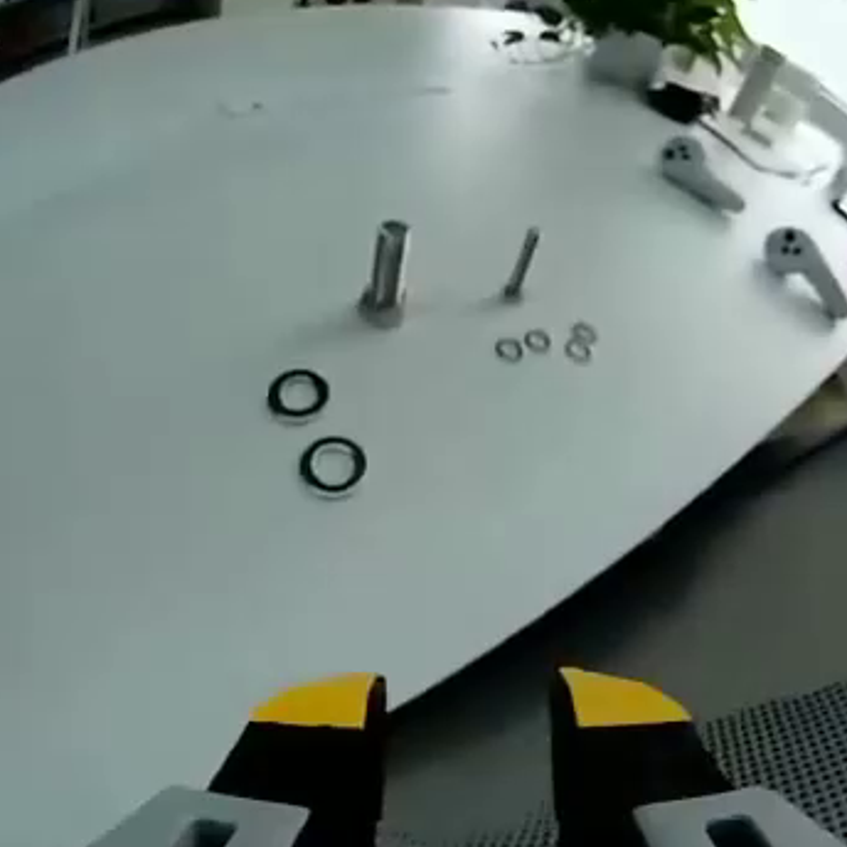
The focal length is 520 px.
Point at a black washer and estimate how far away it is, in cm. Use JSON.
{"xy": [345, 446], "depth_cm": 27.6}
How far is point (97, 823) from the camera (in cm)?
14.8
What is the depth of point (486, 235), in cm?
40.2
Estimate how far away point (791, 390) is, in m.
0.393
